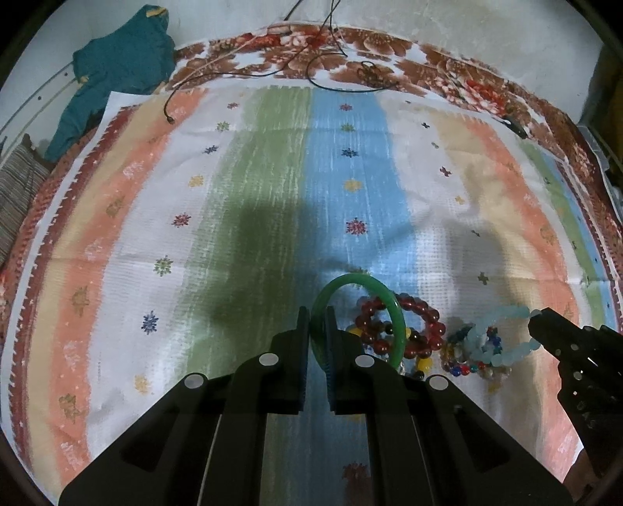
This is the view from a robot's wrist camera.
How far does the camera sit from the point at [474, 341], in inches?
7.0 in
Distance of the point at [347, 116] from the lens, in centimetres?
32.9 cm
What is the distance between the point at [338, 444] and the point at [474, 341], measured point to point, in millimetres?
150 mm
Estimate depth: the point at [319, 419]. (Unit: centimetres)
15.4 cm
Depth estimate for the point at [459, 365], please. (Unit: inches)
6.8 in
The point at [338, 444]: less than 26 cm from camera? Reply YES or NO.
YES
